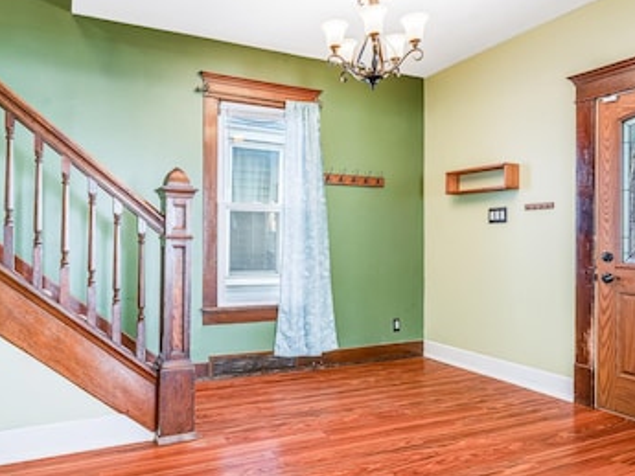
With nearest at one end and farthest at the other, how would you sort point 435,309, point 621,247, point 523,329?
1. point 621,247
2. point 523,329
3. point 435,309

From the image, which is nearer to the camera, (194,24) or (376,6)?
(376,6)

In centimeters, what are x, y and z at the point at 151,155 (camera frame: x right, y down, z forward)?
(-125, -62, 377)

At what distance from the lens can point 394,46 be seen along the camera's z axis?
302 cm

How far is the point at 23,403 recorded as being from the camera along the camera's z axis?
2.32 meters

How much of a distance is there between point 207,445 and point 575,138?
3058 millimetres

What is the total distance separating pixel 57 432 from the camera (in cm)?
241

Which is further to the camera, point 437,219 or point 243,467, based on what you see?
point 437,219

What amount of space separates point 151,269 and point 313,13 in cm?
213

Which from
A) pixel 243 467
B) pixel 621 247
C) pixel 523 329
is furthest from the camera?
pixel 523 329

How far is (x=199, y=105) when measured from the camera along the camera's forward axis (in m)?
3.94

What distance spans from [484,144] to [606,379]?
193 centimetres

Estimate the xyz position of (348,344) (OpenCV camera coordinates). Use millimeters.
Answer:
(246, 932, 4581)

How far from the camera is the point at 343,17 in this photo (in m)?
3.55

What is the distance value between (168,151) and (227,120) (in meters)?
0.56

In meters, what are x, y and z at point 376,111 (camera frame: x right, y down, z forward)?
(0.50, -1.14, 4.76)

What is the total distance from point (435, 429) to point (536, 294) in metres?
1.48

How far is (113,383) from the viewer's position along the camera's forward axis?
8.34 ft

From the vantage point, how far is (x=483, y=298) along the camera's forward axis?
440cm

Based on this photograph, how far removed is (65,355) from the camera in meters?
2.41

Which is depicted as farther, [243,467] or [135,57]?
[135,57]

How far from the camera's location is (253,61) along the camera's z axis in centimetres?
417

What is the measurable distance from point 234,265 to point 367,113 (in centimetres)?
182
